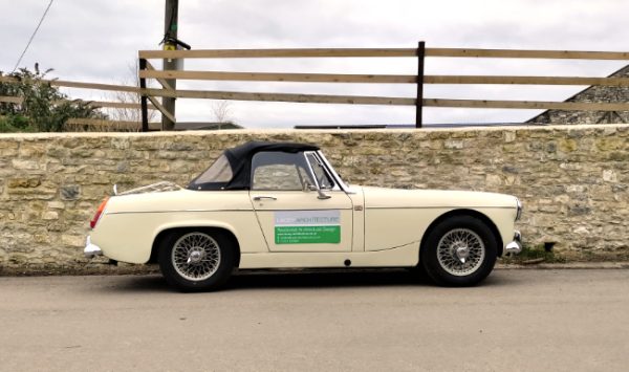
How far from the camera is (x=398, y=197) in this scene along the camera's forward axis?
6605mm

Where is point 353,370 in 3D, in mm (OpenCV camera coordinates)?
(248, 1162, 3910)

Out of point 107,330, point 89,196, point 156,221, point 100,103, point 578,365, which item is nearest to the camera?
point 578,365

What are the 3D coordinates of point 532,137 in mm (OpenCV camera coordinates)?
(3123, -692, 8914)

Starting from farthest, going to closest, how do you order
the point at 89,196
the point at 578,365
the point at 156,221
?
the point at 89,196 → the point at 156,221 → the point at 578,365

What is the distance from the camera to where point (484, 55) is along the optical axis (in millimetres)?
9789

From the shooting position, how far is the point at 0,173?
8.46 metres

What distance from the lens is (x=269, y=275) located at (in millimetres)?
7770

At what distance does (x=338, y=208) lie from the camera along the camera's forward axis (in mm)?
6508

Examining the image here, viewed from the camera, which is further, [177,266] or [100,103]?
[100,103]

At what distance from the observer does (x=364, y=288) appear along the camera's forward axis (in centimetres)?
667

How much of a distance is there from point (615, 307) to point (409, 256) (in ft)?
6.56

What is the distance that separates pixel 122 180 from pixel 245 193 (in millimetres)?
2855

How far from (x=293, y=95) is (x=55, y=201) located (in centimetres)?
401

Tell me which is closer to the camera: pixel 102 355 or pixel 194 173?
pixel 102 355

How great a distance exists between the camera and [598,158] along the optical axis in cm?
891

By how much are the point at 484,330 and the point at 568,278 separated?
9.62 feet

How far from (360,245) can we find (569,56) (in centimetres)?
561

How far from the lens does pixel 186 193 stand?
6574 millimetres

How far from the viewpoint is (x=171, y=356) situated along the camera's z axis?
13.9 ft

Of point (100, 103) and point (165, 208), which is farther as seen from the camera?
point (100, 103)

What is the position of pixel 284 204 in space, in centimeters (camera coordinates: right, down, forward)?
(-31, 20, 649)

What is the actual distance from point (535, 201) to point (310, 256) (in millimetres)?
4021
